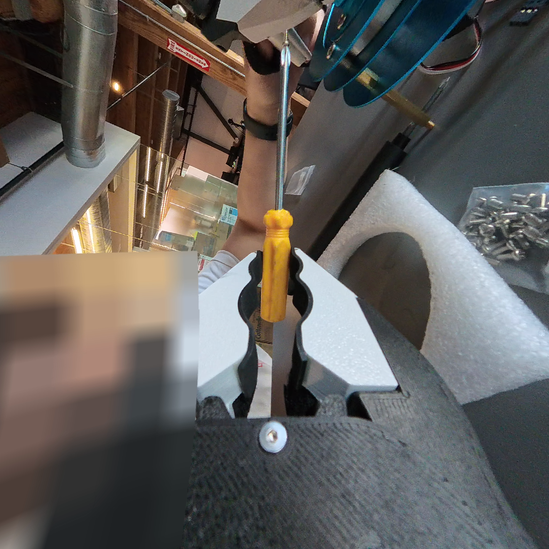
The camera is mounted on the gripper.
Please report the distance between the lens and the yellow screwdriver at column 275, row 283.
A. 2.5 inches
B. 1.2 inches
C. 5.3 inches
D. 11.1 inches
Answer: C
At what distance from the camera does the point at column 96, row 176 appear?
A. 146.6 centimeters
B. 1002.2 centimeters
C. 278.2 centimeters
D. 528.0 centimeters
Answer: C
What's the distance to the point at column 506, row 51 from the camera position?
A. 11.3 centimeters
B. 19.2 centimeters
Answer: A
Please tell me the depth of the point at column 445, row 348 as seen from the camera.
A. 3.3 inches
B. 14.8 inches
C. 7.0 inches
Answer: A
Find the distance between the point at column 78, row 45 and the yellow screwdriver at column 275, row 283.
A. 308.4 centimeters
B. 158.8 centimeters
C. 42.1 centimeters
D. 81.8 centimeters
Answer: A
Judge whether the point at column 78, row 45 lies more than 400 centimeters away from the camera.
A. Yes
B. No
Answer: B
